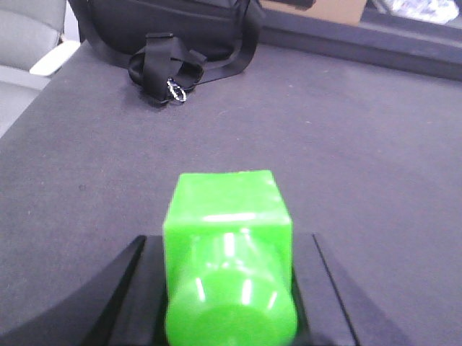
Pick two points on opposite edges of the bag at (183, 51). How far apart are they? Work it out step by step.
Actual span ≈ 27.4 cm
Opposite edges: (97, 51), (254, 51)
Span in the image = 254 − 97 = 157 px
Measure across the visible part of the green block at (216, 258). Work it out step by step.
Actual span ≈ 3.0 cm
Opposite edges: (165, 260), (291, 257)
Span in the image = √((291 − 165)² + (260 − 257)²) = 126 px
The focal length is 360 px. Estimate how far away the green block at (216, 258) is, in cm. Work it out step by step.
Distance from the camera = focal length × actual span / span in the image = 360 × 3.0 / 126 = 8.6 cm
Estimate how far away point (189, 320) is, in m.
0.075
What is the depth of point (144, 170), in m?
0.450
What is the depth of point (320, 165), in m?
0.508
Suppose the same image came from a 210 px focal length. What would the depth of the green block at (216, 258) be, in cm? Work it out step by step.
Distance from the camera = focal length × actual span / span in the image = 210 × 3.0 / 126 = 5.0 cm
